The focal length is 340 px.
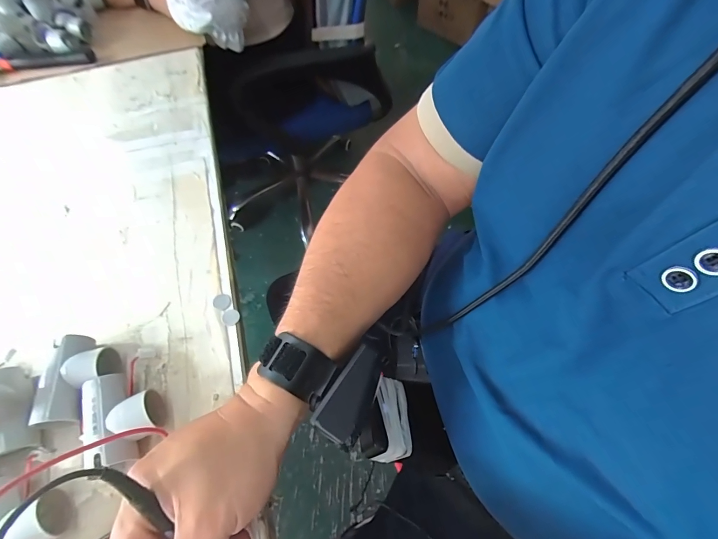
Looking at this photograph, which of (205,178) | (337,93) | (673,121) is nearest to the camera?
(673,121)

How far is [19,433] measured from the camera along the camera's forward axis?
10.94 inches

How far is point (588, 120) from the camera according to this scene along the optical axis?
6.96 inches

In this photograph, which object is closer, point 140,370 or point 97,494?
point 97,494

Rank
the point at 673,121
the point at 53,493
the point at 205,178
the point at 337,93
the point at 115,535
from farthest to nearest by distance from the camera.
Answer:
the point at 337,93 > the point at 205,178 > the point at 53,493 > the point at 115,535 > the point at 673,121

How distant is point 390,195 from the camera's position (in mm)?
275

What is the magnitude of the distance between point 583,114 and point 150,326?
1.287 ft

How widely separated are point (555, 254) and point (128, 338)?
380 mm

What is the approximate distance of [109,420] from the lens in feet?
0.900

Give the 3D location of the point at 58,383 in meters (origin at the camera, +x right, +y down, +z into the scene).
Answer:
(-0.256, 0.097, 0.293)

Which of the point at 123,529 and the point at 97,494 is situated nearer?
the point at 123,529

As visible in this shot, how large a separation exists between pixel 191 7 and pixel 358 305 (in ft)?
2.142

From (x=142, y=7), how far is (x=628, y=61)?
0.889 m

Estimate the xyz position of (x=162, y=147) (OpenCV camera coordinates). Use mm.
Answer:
(-277, -173, 486)

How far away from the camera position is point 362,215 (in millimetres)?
273

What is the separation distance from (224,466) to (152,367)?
167mm

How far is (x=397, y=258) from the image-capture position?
279 millimetres

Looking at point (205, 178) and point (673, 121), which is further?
point (205, 178)

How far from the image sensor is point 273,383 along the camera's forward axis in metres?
0.238

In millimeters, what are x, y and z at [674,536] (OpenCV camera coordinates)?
(153, 130, 167)

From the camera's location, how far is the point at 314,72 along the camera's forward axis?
28.97 inches

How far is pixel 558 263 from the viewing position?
20.6 cm

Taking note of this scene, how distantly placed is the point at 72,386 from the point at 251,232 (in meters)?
1.106
